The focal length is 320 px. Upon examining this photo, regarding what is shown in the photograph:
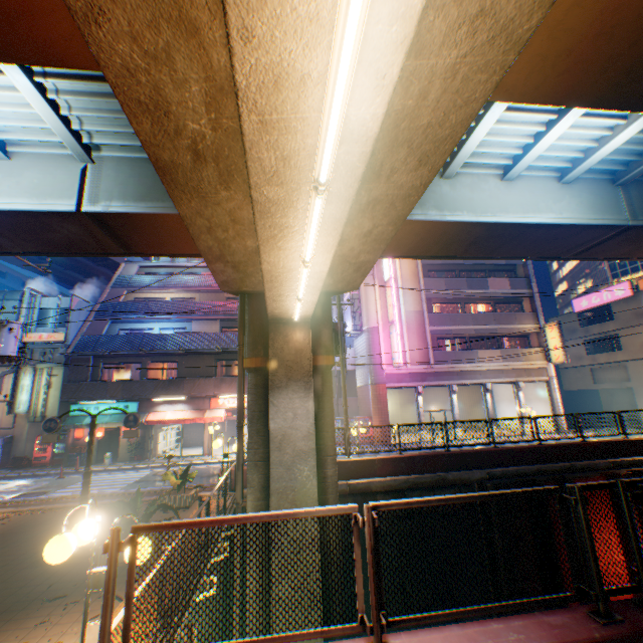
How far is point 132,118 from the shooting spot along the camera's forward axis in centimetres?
395

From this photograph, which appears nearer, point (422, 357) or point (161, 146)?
point (161, 146)

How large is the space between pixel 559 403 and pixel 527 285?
10.2m

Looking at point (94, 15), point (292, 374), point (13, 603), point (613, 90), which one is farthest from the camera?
point (292, 374)

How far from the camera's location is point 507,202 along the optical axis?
8648 mm

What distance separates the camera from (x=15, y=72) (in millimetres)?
5375

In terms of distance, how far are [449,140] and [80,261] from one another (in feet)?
177

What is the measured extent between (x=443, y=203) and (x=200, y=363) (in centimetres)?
2096

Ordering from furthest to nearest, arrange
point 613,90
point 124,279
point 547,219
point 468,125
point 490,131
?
point 124,279 > point 547,219 > point 490,131 > point 613,90 > point 468,125

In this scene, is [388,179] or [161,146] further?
[388,179]

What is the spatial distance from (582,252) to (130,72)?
12894mm

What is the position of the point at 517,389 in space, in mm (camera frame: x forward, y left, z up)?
(26375, -16113, -5563)

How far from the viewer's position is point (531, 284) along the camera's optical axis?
28.5 meters

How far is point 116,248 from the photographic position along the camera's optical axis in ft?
29.1

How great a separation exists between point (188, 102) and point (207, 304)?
24.4 metres

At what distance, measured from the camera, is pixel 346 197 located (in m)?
4.70

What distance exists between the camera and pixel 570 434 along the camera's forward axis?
80.9 ft

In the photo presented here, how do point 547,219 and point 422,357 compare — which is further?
point 422,357

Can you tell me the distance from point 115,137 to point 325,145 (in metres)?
6.21

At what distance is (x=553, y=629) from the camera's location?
10.9 ft

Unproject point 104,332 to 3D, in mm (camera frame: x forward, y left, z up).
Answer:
(24016, 16173, -788)

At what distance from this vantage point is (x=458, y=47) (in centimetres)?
333

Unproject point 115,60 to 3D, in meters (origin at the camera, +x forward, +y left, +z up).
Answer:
(3.29, 2.12, 2.67)
